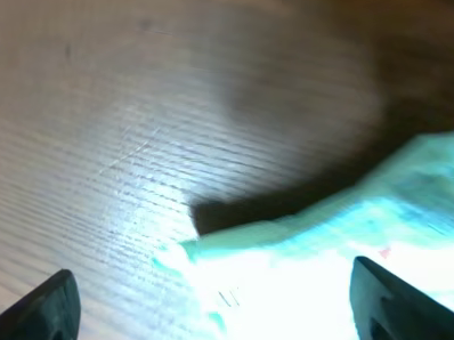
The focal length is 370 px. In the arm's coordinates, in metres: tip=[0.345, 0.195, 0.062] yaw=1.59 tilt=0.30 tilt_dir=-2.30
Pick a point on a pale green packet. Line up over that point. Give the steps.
Pale green packet: pixel (415, 219)
Spot straight below the gripper: (241, 206)
Error right in the image: about 0.061 m
Error up in the image: about 0.009 m, ignoring height (the point only appears below the landing spot because of the viewpoint)
Image right, in the arm's axes = (cos(yaw), sin(yaw)) = (cos(1.59), sin(1.59)) = (-0.019, 1.000)
Image up, in the arm's axes = (-sin(yaw), cos(yaw)) = (-1.000, -0.019)
Move = error right * image right + error up * image up = 0.061 * (-0.019, 1.000) + 0.009 * (-1.000, -0.019) = (-0.010, 0.061) m
New position = tip + move = (0.345, 0.195) + (-0.010, 0.061) = (0.335, 0.256) m
Distance to move = sqrt((-0.010)^2 + 0.061^2) = 0.062 m
Lined up already (within 0.02 m)? 0.062 >= 0.02, so no
